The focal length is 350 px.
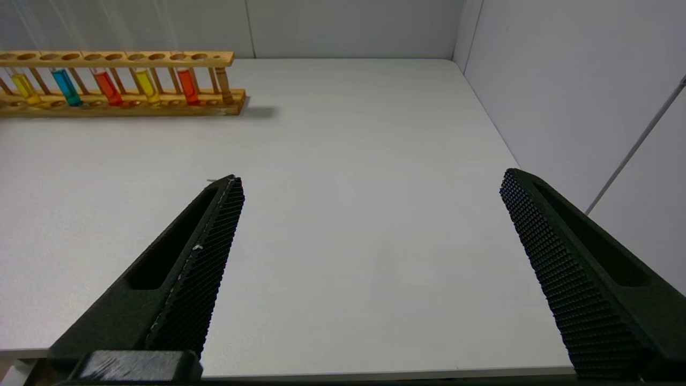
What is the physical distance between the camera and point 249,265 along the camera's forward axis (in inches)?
12.62

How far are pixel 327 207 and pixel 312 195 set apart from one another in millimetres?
27

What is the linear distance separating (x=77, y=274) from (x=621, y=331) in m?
0.348

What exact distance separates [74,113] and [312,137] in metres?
0.363

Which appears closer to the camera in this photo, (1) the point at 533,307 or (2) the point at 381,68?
(1) the point at 533,307

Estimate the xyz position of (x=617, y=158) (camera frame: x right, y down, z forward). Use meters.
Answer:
(0.266, -0.038, 0.338)

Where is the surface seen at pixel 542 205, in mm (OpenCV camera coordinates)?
(59, 2, 103)

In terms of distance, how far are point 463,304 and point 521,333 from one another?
5.2 centimetres

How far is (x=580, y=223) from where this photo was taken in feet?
0.316

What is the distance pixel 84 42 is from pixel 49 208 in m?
0.534

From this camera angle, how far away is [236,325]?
0.263 m

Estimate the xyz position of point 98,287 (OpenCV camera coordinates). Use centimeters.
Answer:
(-19.5, 7.1, 27.3)

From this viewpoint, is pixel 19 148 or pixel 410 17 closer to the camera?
pixel 19 148

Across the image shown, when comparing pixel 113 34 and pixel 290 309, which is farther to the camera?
pixel 113 34

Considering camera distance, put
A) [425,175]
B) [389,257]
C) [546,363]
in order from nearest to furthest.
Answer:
[546,363] < [389,257] < [425,175]

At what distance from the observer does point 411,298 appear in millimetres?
315

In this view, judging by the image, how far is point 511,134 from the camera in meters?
0.534

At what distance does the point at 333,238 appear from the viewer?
36.6cm

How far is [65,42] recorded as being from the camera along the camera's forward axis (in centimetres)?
69.9

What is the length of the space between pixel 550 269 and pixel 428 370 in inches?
8.06

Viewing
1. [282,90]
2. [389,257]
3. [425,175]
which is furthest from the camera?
[282,90]

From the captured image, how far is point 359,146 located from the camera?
518mm

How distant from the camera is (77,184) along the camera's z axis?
38.8 cm
